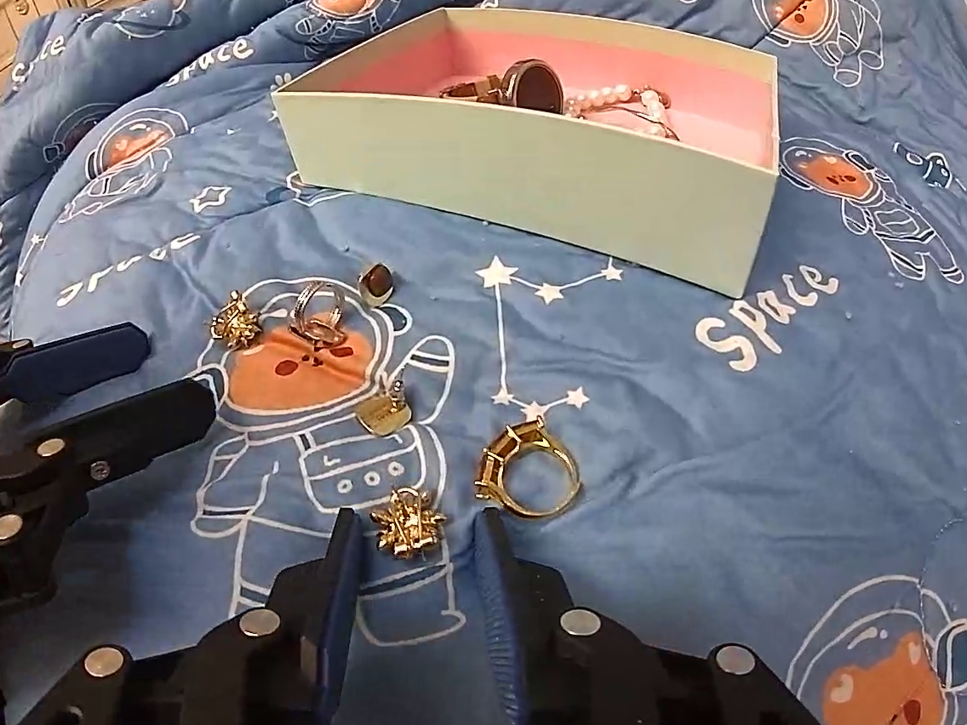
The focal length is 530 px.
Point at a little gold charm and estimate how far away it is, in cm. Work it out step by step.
Location: (386, 415)
Opposite edges: (365, 428), (405, 397)
Size in pixels = √((405 - 365)² + (428 - 397)²) = 51 px
Actual size ≈ 1.4 cm
Distance from the camera = focal length × actual size / size in pixels = 530 × 1.4 / 51 = 14.5 cm
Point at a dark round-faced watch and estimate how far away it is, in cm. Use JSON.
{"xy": [533, 86], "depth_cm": 21.0}
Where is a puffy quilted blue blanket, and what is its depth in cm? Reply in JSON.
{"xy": [716, 452], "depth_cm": 12.1}
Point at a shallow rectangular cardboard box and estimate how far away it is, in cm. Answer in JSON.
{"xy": [529, 179], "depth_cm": 16.7}
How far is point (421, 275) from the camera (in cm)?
17.9
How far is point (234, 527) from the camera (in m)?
0.124
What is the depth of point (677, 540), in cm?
11.0
